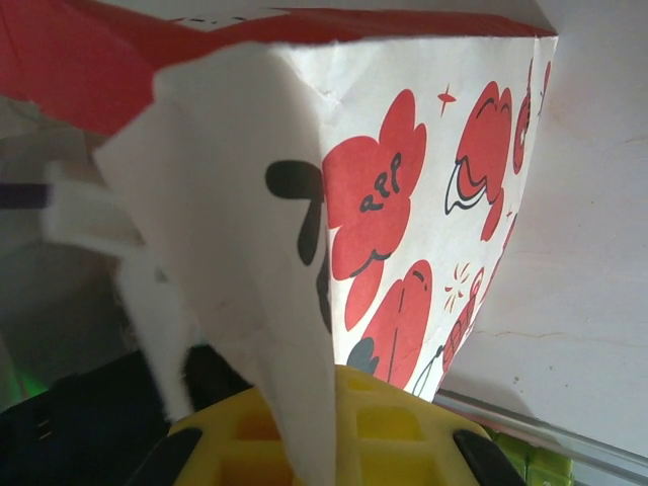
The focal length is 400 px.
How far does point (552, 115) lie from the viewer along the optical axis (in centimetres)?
23.3

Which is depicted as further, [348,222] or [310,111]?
[348,222]

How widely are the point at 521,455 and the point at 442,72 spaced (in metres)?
0.33

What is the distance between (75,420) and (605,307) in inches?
11.51

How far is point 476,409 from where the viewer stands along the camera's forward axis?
1.137 ft

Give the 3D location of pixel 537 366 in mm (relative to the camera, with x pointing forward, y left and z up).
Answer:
(298, -162, -93)

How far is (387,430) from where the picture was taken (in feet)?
0.24

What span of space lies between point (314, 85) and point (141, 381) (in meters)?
0.13

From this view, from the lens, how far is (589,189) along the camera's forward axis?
0.23 metres

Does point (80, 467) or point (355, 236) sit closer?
point (355, 236)

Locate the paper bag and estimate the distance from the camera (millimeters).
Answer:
(405, 203), 107 millimeters

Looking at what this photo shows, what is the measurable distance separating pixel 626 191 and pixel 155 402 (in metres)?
0.26

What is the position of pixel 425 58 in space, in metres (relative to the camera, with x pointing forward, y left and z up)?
(0.094, -0.025, 0.044)

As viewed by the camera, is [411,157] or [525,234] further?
[525,234]

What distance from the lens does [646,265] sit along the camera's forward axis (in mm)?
232

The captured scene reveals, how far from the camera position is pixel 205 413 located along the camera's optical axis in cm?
6.8

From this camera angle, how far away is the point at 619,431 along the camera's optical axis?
279 millimetres

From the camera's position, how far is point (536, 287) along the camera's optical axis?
10.87 inches
